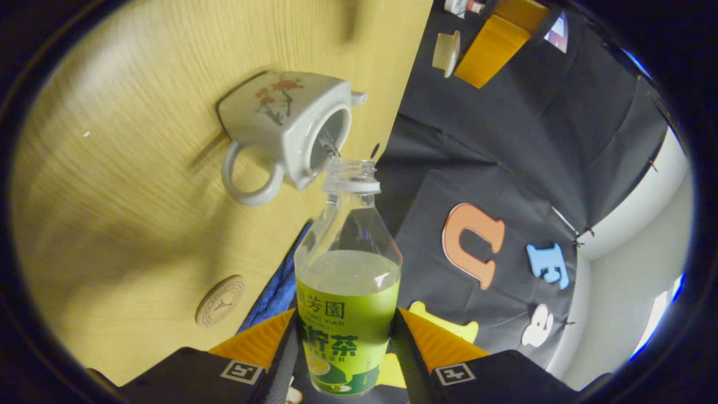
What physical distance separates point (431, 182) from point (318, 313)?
2.869 feet

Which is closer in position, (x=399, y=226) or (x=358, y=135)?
(x=358, y=135)

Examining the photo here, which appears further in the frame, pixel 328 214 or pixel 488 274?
pixel 488 274

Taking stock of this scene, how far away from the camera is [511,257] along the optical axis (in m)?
0.838

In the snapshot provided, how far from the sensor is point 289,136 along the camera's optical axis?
4.13 inches

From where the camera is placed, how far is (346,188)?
0.114 meters

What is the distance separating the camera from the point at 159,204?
11.1 centimetres

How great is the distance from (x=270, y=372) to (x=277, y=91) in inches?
6.22

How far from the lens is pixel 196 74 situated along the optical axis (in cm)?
8.7

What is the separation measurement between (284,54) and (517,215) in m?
1.208

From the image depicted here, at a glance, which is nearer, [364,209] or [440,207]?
[364,209]

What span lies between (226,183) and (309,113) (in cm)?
6.4

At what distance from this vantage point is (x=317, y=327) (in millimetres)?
104

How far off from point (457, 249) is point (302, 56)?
0.818 meters

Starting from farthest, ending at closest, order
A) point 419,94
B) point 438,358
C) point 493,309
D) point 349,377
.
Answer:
point 419,94 → point 493,309 → point 349,377 → point 438,358

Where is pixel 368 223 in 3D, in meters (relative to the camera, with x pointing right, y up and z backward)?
(0.005, -0.012, -0.115)

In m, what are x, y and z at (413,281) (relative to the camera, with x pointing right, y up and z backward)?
(0.175, -0.283, -0.674)

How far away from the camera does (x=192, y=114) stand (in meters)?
0.105

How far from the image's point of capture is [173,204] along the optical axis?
125 mm

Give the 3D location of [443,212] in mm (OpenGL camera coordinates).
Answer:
(327, -41, -845)

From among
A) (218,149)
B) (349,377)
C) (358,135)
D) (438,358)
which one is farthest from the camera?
(358,135)

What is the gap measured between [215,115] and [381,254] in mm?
146

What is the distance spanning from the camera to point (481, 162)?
104.8 centimetres
